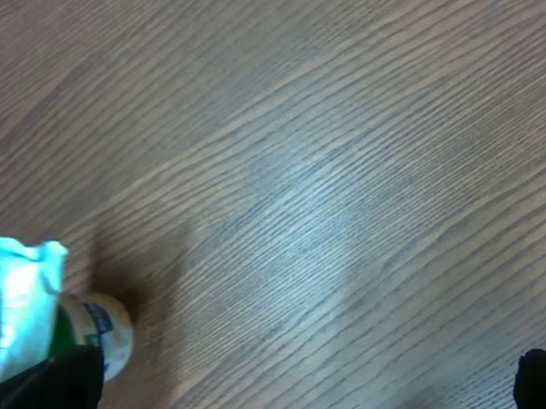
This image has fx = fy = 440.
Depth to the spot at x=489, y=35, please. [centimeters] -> Roughly 32.1cm from the viewpoint.
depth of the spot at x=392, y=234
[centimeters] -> It's about 32.5cm away.
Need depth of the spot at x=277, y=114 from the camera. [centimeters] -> I'd estimate 35.4cm.
